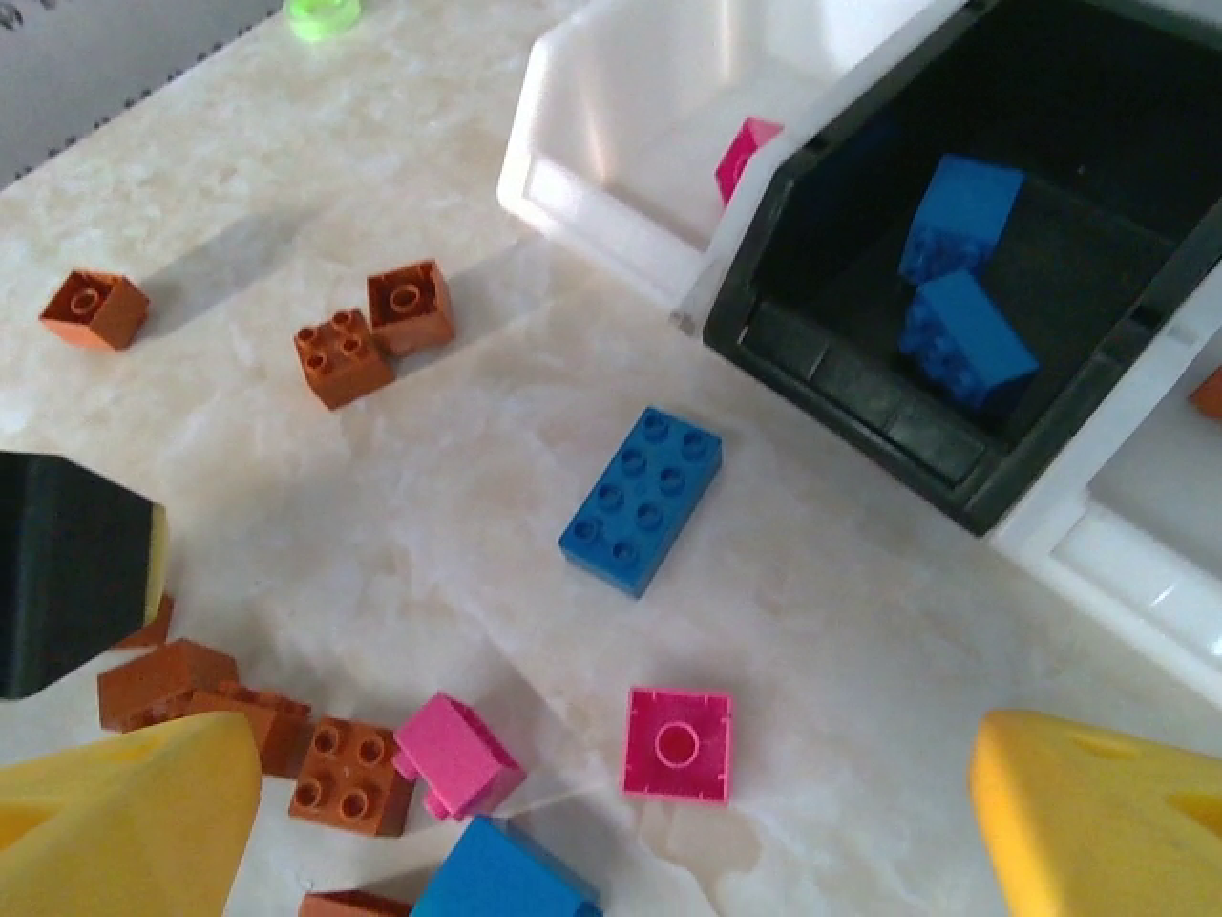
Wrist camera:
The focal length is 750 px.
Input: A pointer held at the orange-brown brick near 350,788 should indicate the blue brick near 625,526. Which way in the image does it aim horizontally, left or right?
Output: Right.
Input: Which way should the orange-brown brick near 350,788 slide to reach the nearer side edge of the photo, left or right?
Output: Left.
